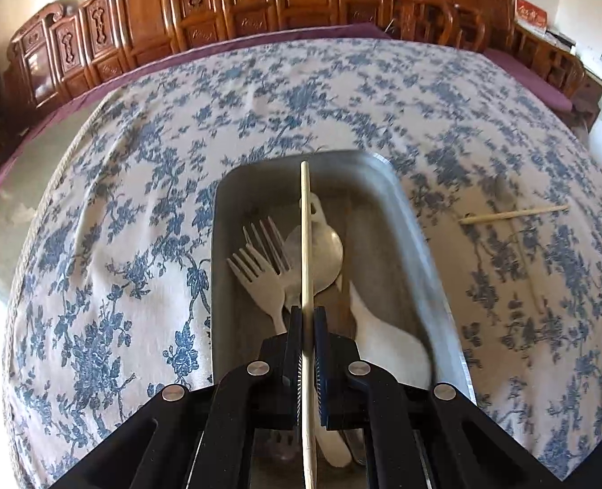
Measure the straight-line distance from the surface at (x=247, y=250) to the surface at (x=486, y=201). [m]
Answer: Approximately 0.230 m.
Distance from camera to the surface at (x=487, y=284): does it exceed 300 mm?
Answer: No.
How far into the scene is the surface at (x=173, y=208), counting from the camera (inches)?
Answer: It's about 9.6 in away.
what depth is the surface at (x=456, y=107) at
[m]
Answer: 0.321 m.
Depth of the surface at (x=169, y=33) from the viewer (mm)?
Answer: Somewhere near 828 mm.
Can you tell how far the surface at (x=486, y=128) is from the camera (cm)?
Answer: Estimated at 29.4 cm.
